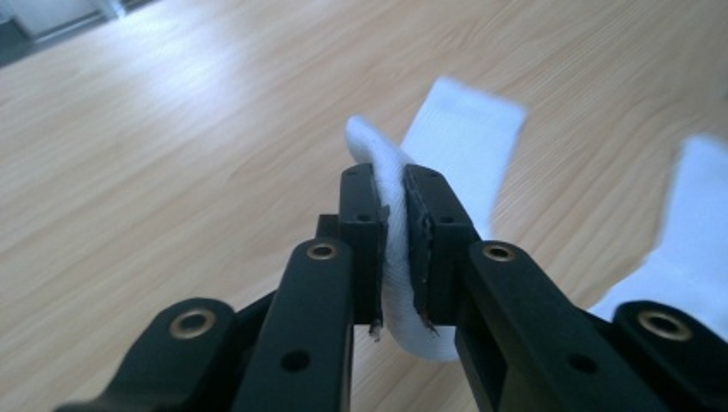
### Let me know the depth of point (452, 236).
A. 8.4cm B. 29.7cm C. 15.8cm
A.

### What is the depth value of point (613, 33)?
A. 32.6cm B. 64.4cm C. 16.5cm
A.

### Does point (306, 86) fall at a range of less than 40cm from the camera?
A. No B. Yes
B.

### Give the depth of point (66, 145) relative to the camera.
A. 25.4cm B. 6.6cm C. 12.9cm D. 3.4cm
A.

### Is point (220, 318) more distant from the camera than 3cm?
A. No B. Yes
B.

